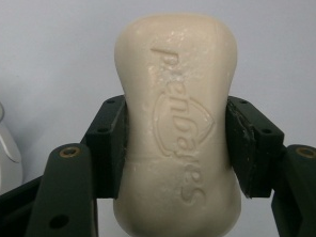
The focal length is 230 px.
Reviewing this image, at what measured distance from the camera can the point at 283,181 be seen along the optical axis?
6.9 centimetres

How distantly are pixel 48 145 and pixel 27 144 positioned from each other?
19 mm

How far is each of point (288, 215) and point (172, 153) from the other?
3.9cm

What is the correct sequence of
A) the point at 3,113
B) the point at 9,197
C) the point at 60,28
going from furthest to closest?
the point at 60,28 > the point at 3,113 > the point at 9,197

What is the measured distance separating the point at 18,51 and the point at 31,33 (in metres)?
0.022

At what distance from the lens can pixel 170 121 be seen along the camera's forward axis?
79mm

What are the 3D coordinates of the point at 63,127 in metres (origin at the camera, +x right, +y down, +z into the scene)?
(-0.084, 0.008, 0.208)

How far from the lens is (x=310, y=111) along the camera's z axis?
0.210 m

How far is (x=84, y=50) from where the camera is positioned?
226mm

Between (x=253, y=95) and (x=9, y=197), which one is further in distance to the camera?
(x=253, y=95)

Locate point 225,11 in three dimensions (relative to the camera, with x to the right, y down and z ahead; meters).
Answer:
(0.069, -0.109, 0.234)

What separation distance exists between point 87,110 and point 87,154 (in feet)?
0.490

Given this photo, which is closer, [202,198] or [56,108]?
[202,198]

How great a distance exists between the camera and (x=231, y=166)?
0.088 m

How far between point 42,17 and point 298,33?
25.7 cm

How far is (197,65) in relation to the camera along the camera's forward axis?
80mm

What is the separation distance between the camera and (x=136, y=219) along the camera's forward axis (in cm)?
8.0

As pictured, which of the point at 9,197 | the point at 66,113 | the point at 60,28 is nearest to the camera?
the point at 9,197

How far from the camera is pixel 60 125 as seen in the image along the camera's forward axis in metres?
0.208

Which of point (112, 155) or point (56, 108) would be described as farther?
point (56, 108)

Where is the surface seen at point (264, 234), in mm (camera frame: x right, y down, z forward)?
(86, 94, 185)

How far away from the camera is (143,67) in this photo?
8.0 centimetres
